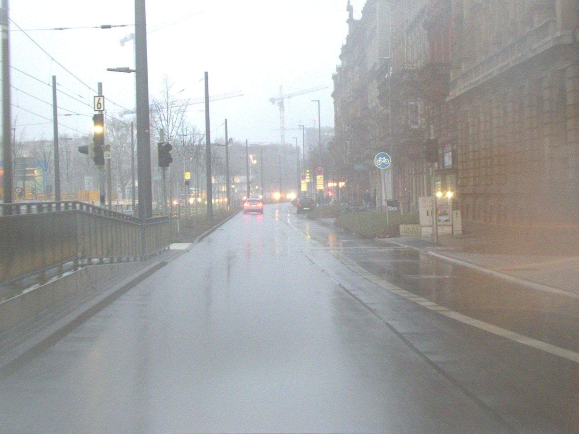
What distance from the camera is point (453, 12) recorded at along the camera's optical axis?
2786 inches

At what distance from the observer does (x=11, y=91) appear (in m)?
14.4

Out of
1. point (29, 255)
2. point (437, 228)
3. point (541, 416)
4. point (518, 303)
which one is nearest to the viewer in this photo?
point (541, 416)

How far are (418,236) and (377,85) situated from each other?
18.9 ft

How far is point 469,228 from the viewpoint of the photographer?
45.3 m

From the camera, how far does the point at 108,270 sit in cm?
1941

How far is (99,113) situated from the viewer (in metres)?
32.6

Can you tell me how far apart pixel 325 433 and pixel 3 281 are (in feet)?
18.3

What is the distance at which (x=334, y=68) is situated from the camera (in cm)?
4585

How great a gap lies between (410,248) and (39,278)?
31.3 m

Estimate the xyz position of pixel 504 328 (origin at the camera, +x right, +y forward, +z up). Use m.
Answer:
(2.44, 14.05, -1.26)

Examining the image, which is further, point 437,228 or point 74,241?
point 437,228

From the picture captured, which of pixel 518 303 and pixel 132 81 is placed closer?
pixel 518 303

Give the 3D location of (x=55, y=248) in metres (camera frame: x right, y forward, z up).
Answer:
(-2.98, 15.77, -0.39)

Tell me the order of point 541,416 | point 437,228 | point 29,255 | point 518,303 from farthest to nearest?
point 437,228, point 518,303, point 29,255, point 541,416

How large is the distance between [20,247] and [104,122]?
19.4 metres

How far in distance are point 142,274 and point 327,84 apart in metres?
25.7

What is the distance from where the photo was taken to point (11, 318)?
1220 centimetres

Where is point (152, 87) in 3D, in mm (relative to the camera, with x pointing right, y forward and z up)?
(-3618, 32679, 3396)

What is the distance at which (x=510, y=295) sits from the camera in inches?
750

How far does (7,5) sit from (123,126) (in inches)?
729

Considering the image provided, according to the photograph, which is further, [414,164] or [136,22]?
[414,164]

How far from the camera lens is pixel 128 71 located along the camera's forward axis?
107ft
